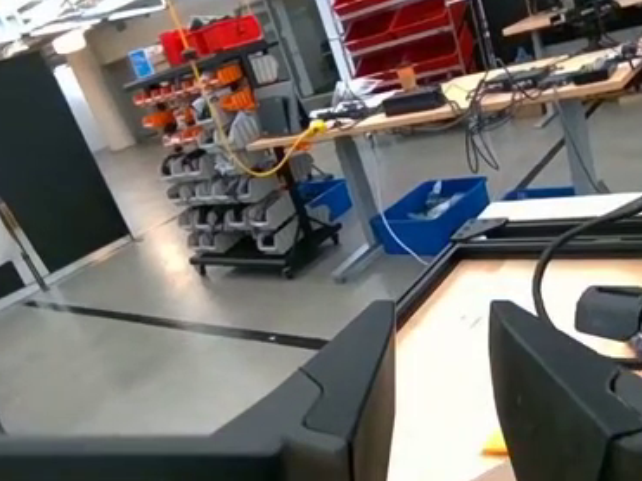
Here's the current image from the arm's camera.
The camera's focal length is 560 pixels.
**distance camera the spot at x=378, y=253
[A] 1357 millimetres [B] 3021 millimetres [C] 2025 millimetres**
B

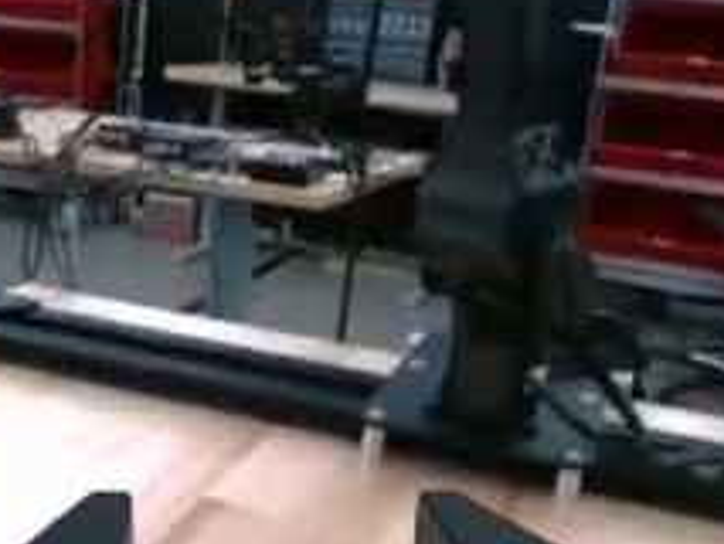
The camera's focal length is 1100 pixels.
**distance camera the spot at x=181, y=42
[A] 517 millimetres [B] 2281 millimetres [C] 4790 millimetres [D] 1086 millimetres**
C

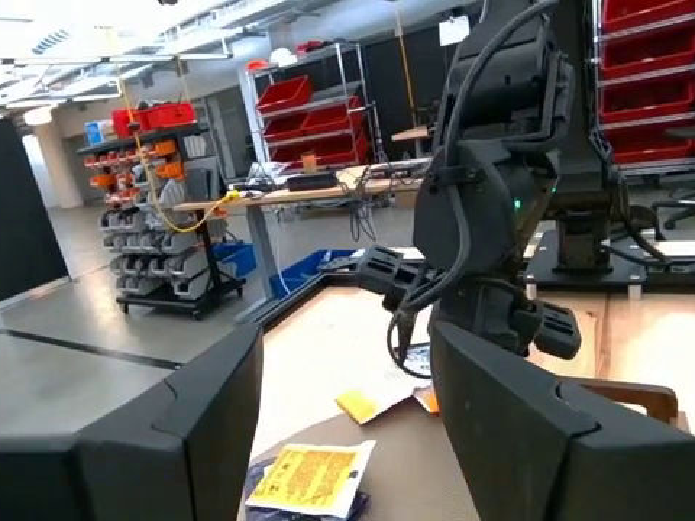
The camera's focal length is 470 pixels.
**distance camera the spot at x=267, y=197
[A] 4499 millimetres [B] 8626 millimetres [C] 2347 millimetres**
C

